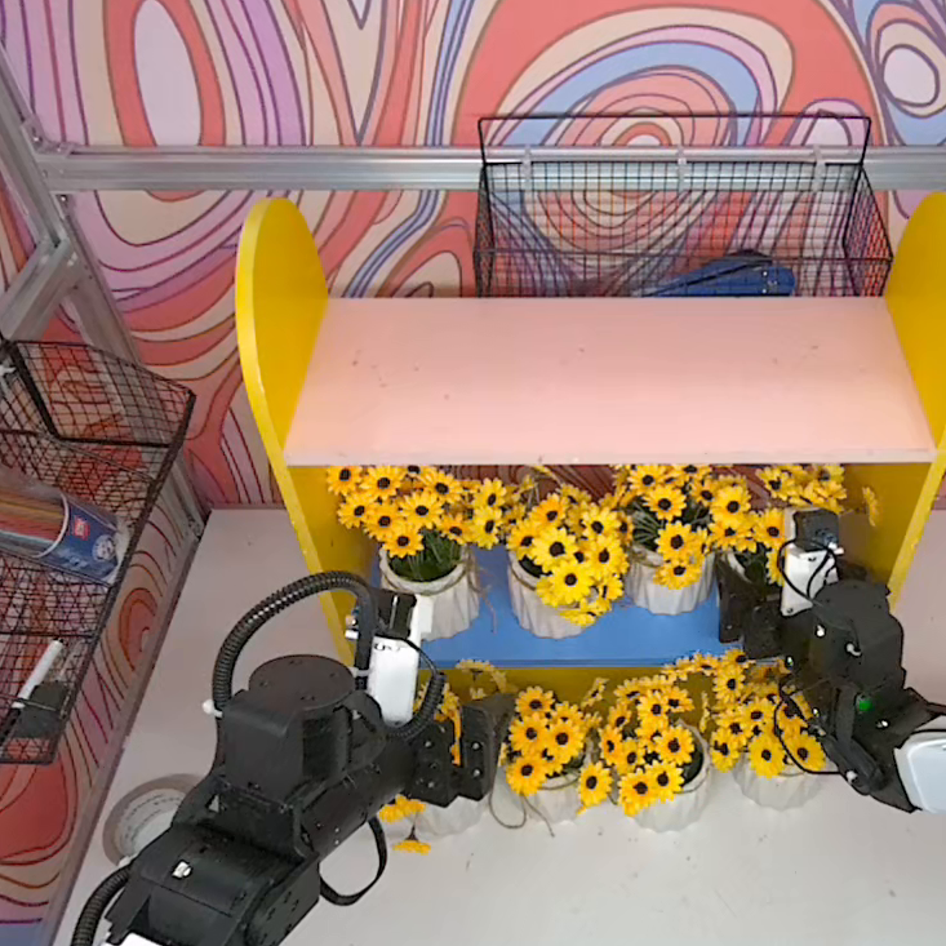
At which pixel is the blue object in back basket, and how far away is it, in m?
(746, 275), 0.903 m
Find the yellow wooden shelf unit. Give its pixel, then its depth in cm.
(510, 483), 90.4 cm
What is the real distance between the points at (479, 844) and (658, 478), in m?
0.403
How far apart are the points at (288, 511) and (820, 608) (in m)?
0.419
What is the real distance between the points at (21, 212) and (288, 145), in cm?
26.4
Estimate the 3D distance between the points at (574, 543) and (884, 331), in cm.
31.7
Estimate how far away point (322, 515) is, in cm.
82.8
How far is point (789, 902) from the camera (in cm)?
90.3
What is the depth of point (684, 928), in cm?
88.8
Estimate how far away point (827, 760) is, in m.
0.719
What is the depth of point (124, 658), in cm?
110.3
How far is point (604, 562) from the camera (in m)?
0.812
